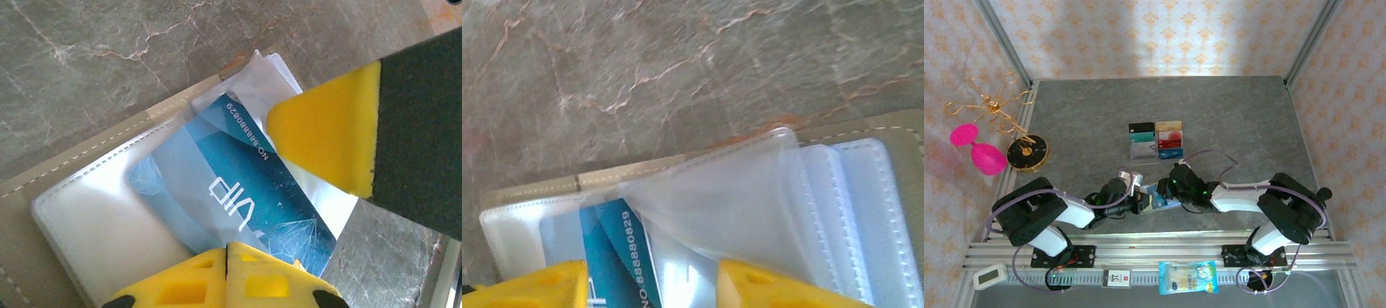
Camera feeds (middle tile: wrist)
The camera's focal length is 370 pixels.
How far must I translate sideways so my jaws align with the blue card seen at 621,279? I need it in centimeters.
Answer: Left by 0.9 cm.
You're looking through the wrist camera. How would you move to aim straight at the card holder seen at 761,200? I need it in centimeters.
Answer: Right by 2.5 cm, up by 2.2 cm.
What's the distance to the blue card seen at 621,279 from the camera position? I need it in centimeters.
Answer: 10.5 cm.
